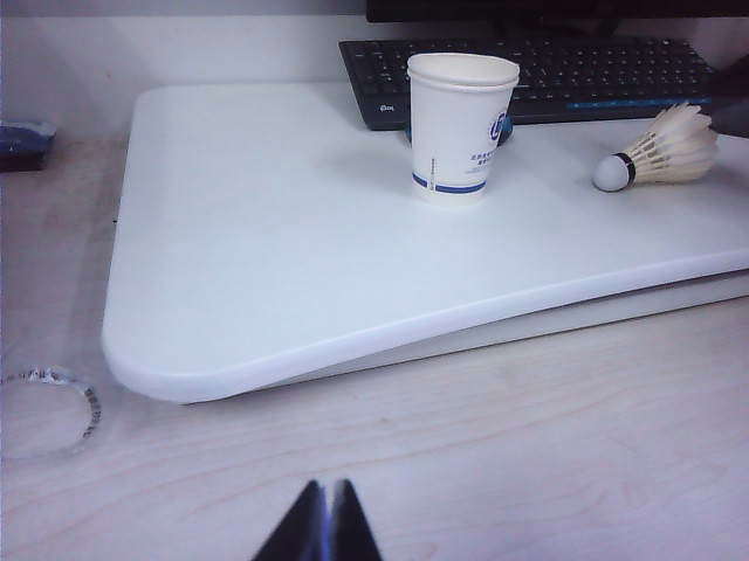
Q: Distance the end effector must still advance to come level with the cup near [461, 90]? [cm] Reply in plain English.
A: Ignoring sideways offset, the cup near [461, 90] is ahead of the fingertips along the gripper's pointing direction by 28.4 centimetres.
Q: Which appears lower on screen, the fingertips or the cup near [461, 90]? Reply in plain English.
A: The fingertips are lower in the frame.
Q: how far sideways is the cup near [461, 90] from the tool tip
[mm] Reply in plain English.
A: Measured left/right from the fingertips, the cup near [461, 90] sits 55 millimetres to the right.
